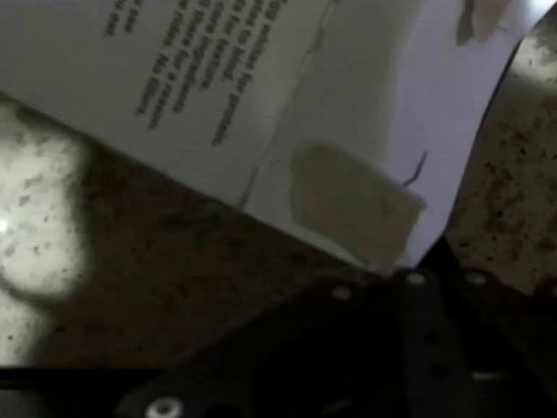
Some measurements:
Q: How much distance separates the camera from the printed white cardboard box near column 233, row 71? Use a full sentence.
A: The distance from the camera to the printed white cardboard box near column 233, row 71 is 12.9 cm.
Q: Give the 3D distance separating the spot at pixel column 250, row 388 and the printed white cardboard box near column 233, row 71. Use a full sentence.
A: The spot at pixel column 250, row 388 and the printed white cardboard box near column 233, row 71 are 7.4 cm apart.
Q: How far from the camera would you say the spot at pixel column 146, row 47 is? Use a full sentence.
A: The depth of the spot at pixel column 146, row 47 is 13.1 cm.
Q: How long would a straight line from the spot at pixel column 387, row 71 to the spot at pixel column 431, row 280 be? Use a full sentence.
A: The segment joining the spot at pixel column 387, row 71 and the spot at pixel column 431, row 280 has a length of 5.1 cm.
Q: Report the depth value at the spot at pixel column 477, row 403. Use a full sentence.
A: The spot at pixel column 477, row 403 sits 7.8 cm from the camera.
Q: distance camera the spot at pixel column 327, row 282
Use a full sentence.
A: The photo places the spot at pixel column 327, row 282 at a depth of 12.2 cm.
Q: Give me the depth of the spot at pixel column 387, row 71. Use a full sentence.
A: The z-distance from the camera to the spot at pixel column 387, row 71 is 12.4 cm.
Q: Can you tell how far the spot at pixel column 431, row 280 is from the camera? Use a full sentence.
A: The camera sees the spot at pixel column 431, row 280 at a depth of 12.6 cm.
